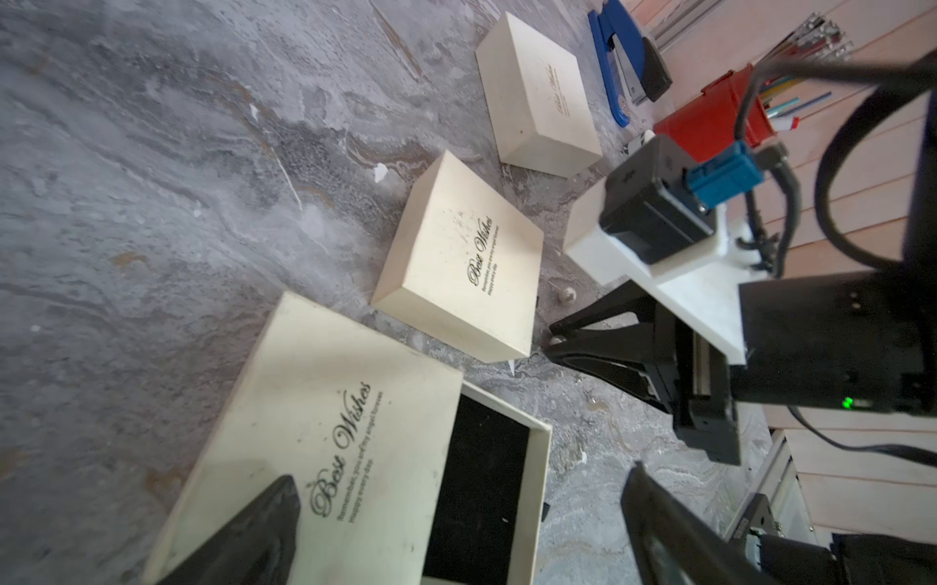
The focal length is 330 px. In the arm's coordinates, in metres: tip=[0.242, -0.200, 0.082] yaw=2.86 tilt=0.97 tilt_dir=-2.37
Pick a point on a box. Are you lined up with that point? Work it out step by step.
Box: at (532, 80)
Where the gripper would land, going straight down: (408, 471)
Error right in the image ≈ 0.081 m
Error up in the image ≈ 0.231 m
Image right, in the arm's axes = (cos(yaw), sin(yaw)) = (cos(2.86), sin(2.86)) = (-0.961, 0.278)
Image up, in the arm's axes = (-sin(yaw), cos(yaw)) = (-0.278, -0.961)
Move = error right × image right + error up × image up = 0.081 × (-0.961, 0.278) + 0.231 × (-0.278, -0.961) = (-0.142, -0.199) m
Target = tip + move = (0.242, -0.200) + (-0.142, -0.199) = (0.100, -0.399) m
Distance to move = √((-0.142)² + (-0.199)²) = 0.244 m
Lined up (within 0.02 m)? 0.244 ≥ 0.02, so no
